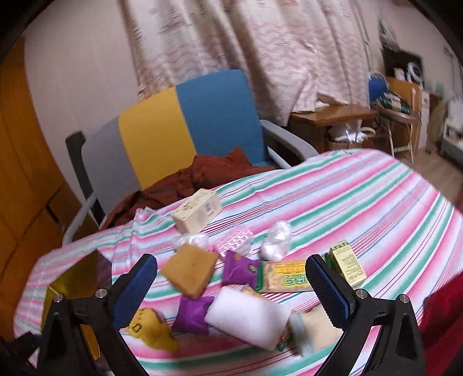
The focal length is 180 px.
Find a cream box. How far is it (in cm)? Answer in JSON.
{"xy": [197, 211], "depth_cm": 35.5}
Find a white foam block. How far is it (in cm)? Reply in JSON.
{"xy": [246, 318], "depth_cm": 18.1}
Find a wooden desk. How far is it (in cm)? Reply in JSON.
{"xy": [333, 116], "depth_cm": 72.0}
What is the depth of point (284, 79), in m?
0.75
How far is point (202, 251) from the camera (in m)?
0.26
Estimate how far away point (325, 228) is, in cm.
29.5
